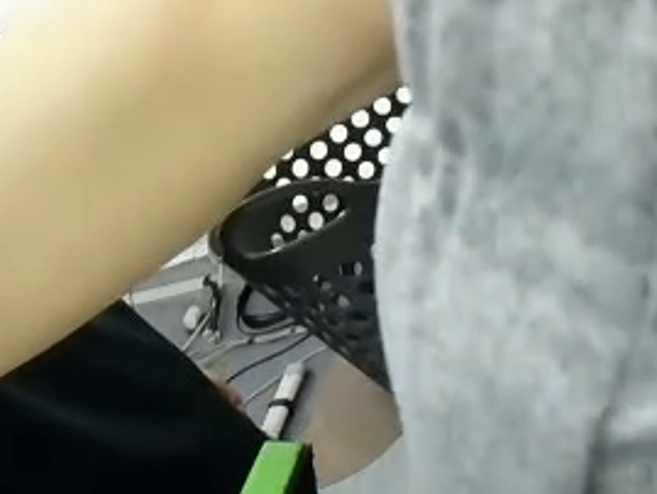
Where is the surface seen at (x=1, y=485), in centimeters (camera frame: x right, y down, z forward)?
(-21.8, 16.0, 54.9)

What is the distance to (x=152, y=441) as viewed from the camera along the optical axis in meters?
0.64

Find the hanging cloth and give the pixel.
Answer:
(648, 206)

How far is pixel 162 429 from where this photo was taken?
650 mm

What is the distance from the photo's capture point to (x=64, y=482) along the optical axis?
0.58 meters

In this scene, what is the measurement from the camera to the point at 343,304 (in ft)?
1.84

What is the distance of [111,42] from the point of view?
155 millimetres

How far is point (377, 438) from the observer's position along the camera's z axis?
0.67 metres

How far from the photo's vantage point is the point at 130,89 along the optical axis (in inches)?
6.18

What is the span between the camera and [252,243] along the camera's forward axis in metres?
0.66
